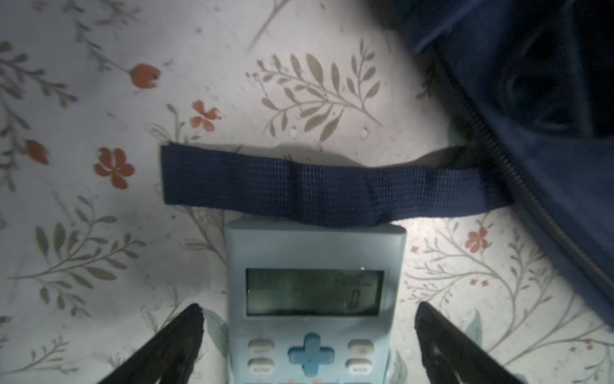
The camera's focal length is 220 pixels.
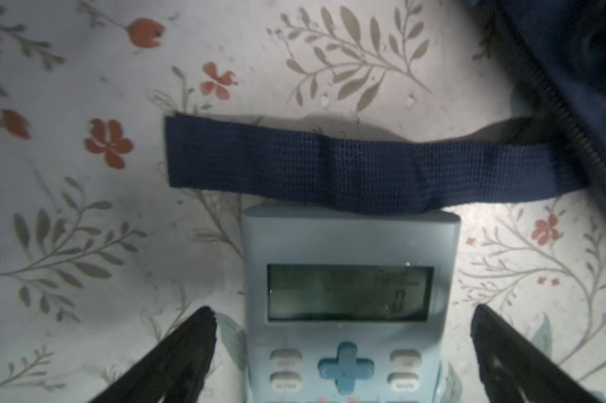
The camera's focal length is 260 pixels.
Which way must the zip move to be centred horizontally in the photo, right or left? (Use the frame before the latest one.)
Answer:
Left
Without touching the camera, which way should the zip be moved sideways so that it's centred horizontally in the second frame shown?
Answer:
Left
